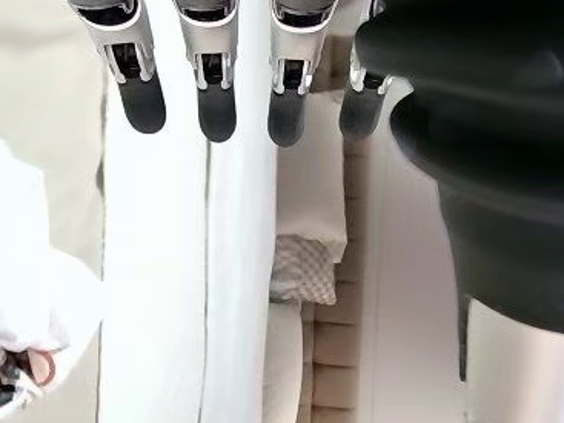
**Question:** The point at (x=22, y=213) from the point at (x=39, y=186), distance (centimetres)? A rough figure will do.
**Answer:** Around 3cm

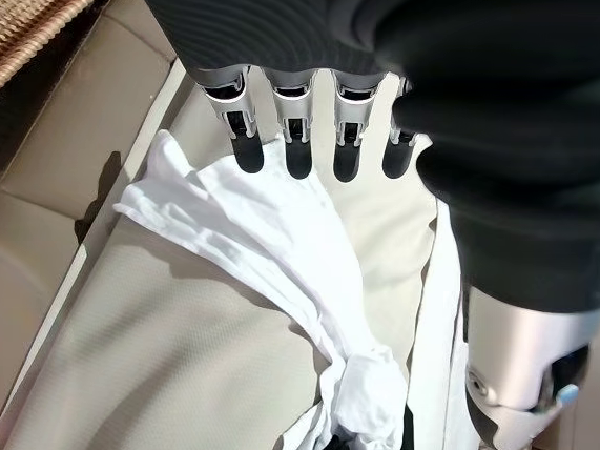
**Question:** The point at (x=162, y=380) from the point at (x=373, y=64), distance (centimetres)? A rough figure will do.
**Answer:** Around 29cm

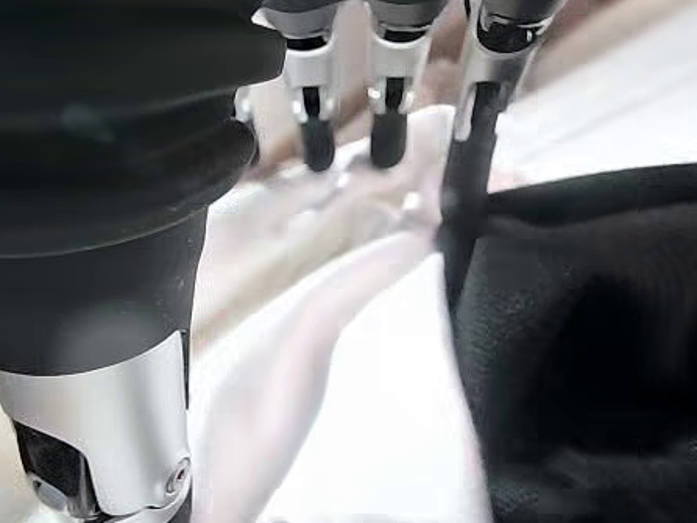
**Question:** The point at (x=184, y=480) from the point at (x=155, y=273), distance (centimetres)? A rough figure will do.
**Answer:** Around 4cm

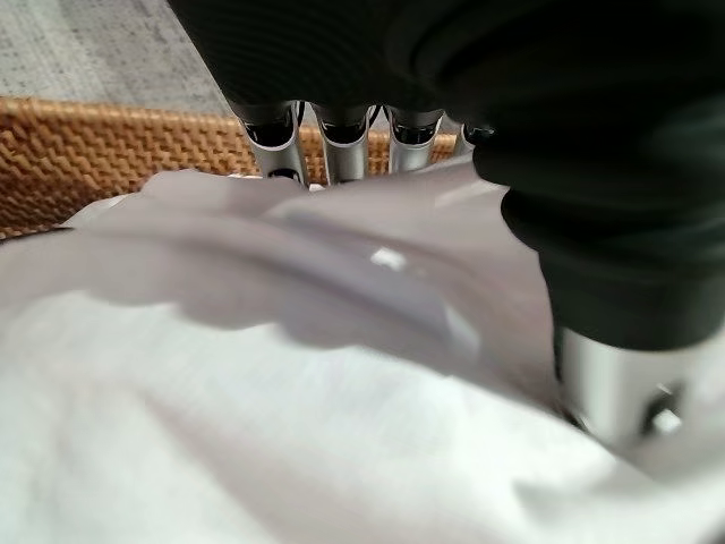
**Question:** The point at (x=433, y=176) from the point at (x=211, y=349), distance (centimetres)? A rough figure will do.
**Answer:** Around 8cm

